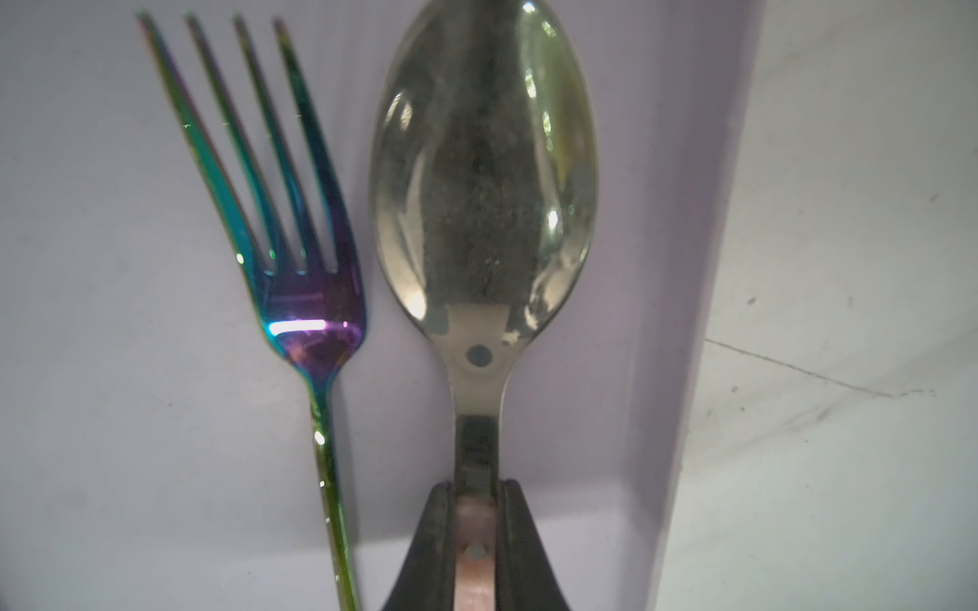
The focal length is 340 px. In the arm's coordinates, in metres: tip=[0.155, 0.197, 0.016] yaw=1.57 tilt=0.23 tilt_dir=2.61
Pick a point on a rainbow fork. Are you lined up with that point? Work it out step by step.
Rainbow fork: pixel (311, 316)
Going straight down, the gripper lands at: (482, 501)
Offset right in the picture ≈ -0.038 m
Offset up in the picture ≈ 0.052 m
Picture right, in the arm's axes = (cos(yaw), sin(yaw)) = (cos(1.57), sin(1.57)) = (0.001, 1.000)
Picture up, in the arm's axes = (-sin(yaw), cos(yaw)) = (-1.000, 0.001)
Move = offset right × picture right + offset up × picture up = -0.038 × (0.001, 1.000) + 0.052 × (-1.000, 0.001) = (-0.052, -0.038) m
New position = tip + move = (0.155, 0.197) + (-0.052, -0.038) = (0.103, 0.159) m
Length of the move = √((-0.052)² + (-0.038)²) = 0.064 m
Lined up (within 0.02 m)? 0.064 ≥ 0.02, so no
